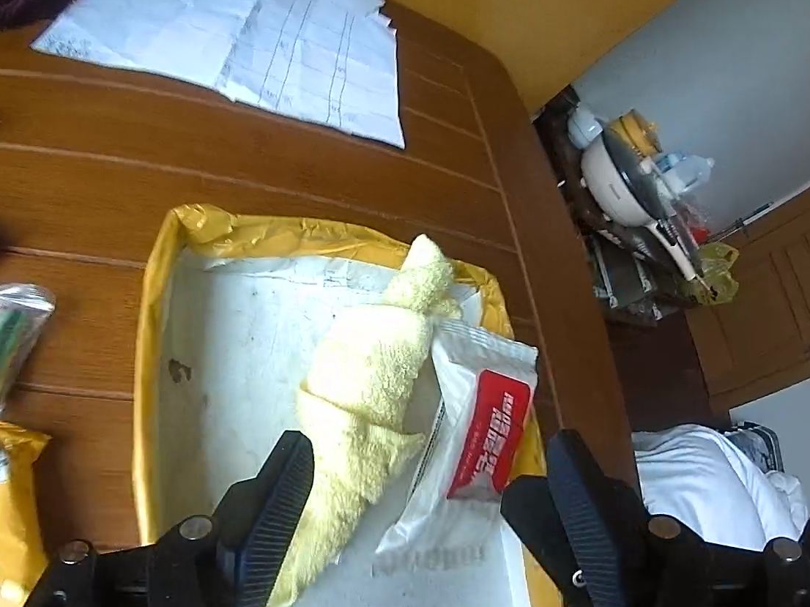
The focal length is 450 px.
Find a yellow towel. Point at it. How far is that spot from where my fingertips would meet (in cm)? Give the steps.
Where the fingertips would meet: at (428, 438), depth ~ 13.1 cm
Yellow towel: at (356, 390), depth ~ 18.9 cm
Ahead = object depth - fingertip depth = 18.9 - 13.1 = 5.8 cm
Right of the fingertips ~ -3.1 cm
Down from the fingertips ~ -0.5 cm
Straight-line distance = sqrt(ahead**2 + right**2 + down**2) = sqrt(5.8**2 + (-3.1)**2 + (-0.5)**2) = 6.6 cm
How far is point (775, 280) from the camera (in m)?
2.01
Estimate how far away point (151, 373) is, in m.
0.14
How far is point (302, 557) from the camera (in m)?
0.15
